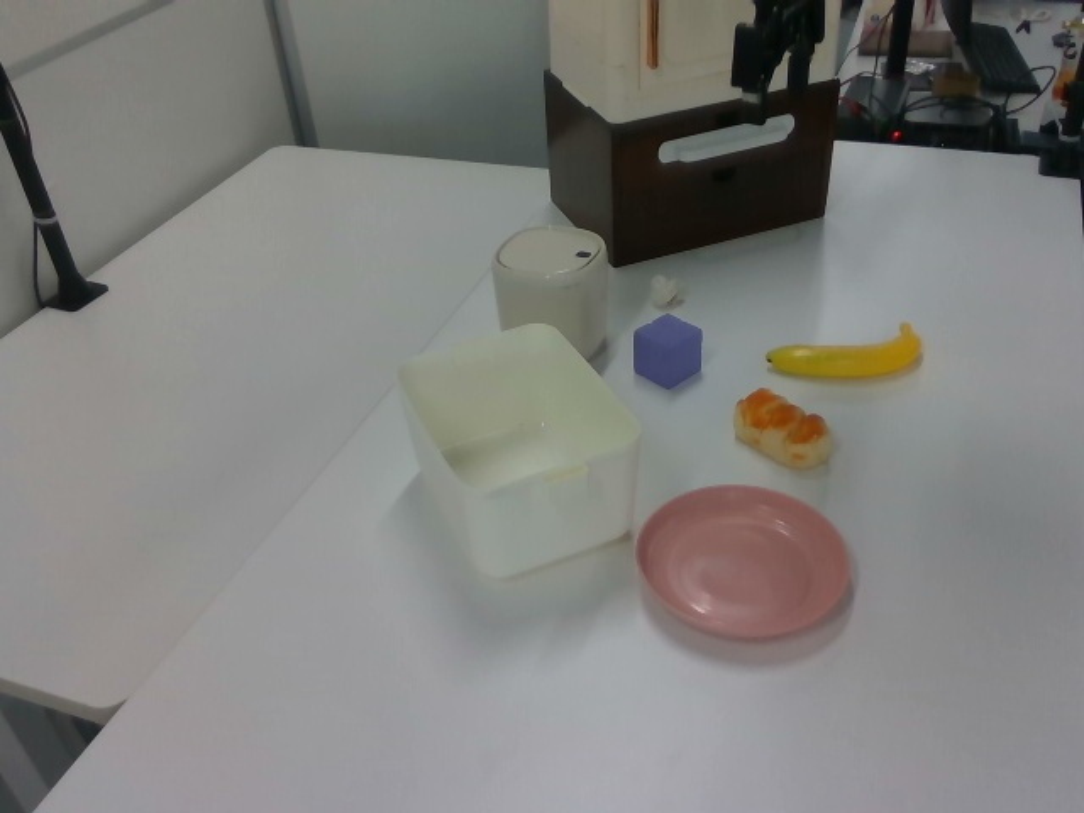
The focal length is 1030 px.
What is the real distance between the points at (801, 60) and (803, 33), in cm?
4.8
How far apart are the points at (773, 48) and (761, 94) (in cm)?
4.4
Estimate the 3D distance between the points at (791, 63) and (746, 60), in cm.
12.4
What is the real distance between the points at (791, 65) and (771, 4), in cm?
12.1
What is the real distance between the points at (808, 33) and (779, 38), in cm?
5.7
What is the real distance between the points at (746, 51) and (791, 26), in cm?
5.5
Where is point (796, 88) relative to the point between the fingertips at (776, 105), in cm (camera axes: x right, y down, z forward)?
2.7, -2.5, 2.3
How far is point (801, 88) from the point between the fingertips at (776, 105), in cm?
4.4
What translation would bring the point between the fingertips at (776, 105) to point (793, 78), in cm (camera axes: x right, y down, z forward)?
2.2, -3.4, 1.9
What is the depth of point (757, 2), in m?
0.985
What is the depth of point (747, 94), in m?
1.024
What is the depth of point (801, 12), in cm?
102.8
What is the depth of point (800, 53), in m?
1.076
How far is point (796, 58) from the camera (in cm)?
108.1
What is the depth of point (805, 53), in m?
1.073
